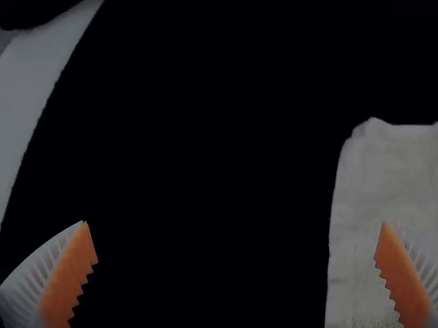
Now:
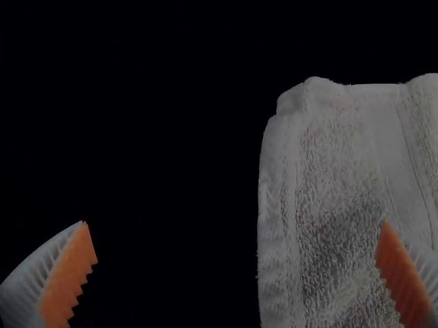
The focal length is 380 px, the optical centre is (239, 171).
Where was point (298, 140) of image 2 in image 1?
[361, 152]
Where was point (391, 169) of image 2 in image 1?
[415, 174]
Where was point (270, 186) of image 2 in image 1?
[342, 175]
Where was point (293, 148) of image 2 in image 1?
[357, 156]
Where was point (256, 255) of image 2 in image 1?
[331, 212]
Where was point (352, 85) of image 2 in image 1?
[397, 125]
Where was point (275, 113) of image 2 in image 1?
[349, 138]
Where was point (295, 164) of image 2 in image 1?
[357, 165]
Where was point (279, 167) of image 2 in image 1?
[348, 165]
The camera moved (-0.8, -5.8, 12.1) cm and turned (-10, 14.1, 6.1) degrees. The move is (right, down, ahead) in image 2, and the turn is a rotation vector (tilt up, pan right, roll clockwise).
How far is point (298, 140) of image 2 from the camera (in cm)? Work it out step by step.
In image 1: (361, 152)
Lens distortion: too large to triangulate
Depth ≈ 17.7 cm
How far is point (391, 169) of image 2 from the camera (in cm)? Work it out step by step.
In image 1: (415, 174)
Lens distortion: too large to triangulate
Depth ≈ 17.6 cm
